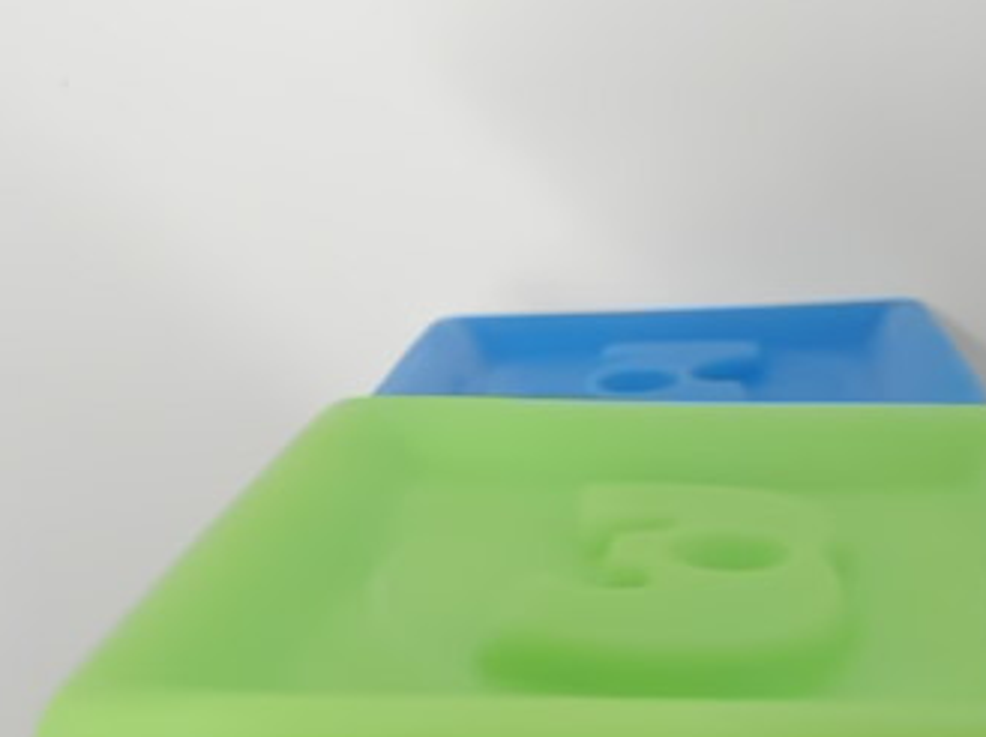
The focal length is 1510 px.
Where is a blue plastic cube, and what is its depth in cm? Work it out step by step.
Location: (843, 349)
Opposite edges: (412, 346), (957, 352)
Apparent size = √((957 − 412)² + (352 − 346)²) = 545 px
Actual size ≈ 5.5 cm
Depth = focal length × actual size ÷ apparent size = 1510 × 5.5 ÷ 545 = 15.2 cm
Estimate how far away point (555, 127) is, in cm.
15.9
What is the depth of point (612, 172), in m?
0.160
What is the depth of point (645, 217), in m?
0.161
